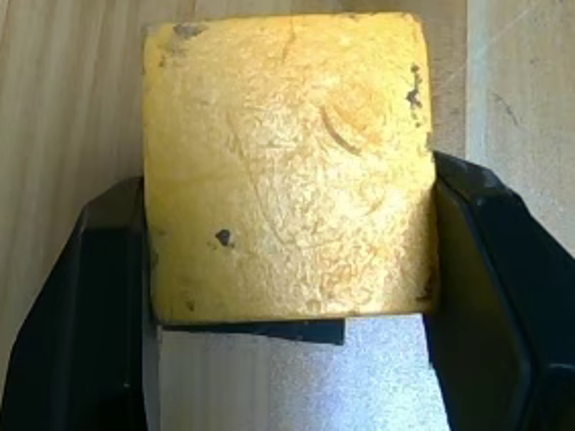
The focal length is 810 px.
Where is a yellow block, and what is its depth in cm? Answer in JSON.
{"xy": [287, 125], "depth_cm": 11.0}
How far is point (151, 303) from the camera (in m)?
0.108
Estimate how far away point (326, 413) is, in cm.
21.7
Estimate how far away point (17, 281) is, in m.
0.231
